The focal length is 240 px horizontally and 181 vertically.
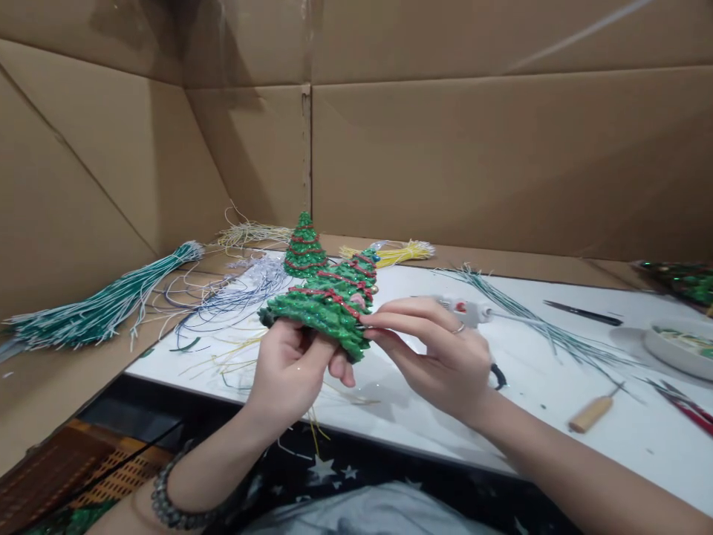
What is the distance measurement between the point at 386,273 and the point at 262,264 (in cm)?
28.0

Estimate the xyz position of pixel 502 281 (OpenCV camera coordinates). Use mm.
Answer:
(299, 40, 552)

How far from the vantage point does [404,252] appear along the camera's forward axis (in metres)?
0.575

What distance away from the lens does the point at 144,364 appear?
0.257 metres

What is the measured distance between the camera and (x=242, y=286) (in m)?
0.424

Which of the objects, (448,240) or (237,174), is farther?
(448,240)

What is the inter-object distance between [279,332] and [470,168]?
720mm

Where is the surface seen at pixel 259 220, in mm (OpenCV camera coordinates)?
(-311, -202, 716)

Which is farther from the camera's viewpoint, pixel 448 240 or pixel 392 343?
pixel 448 240

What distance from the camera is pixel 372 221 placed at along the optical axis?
71.4cm

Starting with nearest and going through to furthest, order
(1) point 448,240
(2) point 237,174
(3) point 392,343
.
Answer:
(3) point 392,343 < (2) point 237,174 < (1) point 448,240

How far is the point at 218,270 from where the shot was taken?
0.463 metres

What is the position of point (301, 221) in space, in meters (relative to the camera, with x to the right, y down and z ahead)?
(-0.103, -0.114, 0.428)

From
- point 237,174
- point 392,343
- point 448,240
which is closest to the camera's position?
point 392,343

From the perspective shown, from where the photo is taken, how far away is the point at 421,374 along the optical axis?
0.587 ft

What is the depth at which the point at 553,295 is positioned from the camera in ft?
1.722

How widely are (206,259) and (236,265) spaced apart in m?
0.079

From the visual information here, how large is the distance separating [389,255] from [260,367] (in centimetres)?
44.8

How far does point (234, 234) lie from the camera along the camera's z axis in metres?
0.620

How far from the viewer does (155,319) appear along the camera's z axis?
1.035ft

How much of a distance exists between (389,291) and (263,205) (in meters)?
0.513

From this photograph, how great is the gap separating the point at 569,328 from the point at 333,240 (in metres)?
0.540
